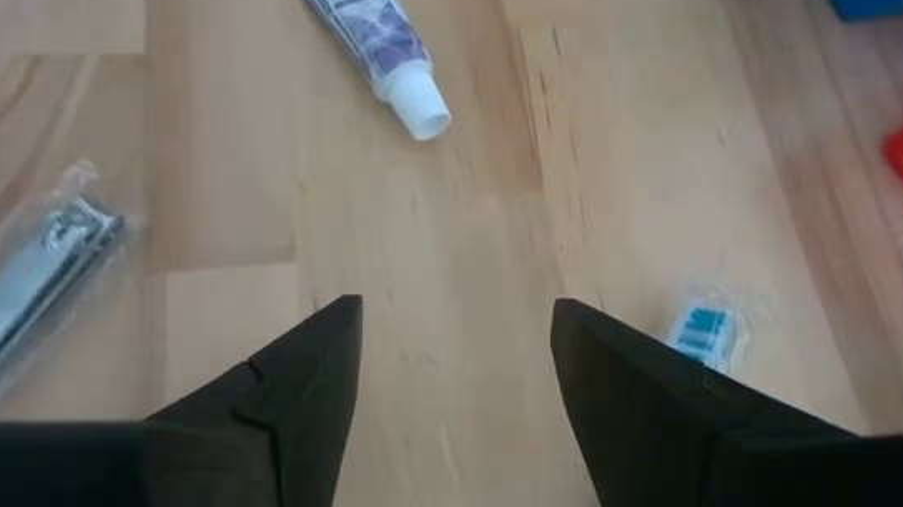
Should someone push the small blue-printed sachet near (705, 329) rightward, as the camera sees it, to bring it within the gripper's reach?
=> No
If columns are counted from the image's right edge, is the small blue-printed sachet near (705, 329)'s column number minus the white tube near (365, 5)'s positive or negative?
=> Negative
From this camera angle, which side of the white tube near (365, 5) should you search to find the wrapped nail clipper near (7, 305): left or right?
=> Left
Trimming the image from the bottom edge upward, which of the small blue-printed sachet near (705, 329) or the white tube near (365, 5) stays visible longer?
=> The white tube
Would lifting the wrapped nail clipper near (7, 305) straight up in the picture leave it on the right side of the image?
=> No
